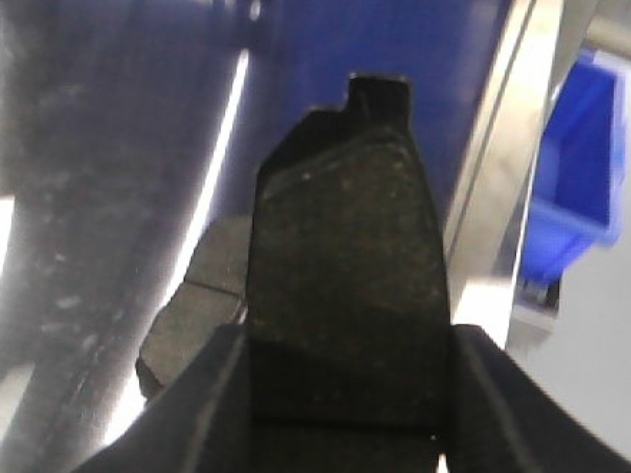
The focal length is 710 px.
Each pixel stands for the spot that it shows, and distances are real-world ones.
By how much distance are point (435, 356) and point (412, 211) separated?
24 millimetres

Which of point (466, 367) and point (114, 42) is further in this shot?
point (114, 42)

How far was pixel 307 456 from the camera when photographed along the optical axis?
0.403 ft

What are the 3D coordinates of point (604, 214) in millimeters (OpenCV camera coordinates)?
(379, -29, 924)

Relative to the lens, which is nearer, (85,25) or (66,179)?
(66,179)

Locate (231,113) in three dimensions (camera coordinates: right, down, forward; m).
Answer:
(-0.051, -0.074, 0.430)

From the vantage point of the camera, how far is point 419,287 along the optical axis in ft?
0.385

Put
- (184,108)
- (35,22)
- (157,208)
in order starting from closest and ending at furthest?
(157,208), (184,108), (35,22)

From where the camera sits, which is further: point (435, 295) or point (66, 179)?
point (66, 179)

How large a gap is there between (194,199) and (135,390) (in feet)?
0.362

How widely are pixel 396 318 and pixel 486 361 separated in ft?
0.059

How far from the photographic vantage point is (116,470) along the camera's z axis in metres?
0.080

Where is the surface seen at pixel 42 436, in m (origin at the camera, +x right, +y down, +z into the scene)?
(-0.114, 0.084, 0.313)

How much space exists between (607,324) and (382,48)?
34.97 inches

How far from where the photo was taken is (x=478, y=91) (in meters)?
0.452

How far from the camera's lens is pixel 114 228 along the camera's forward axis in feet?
1.234

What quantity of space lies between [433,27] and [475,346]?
41.6 cm

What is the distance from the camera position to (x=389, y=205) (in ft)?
0.378

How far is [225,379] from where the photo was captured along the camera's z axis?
0.103 metres

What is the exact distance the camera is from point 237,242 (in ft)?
1.184

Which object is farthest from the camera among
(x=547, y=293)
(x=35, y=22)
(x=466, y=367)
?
(x=547, y=293)

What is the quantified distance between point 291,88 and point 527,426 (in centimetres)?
38.0

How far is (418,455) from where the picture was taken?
0.124 m
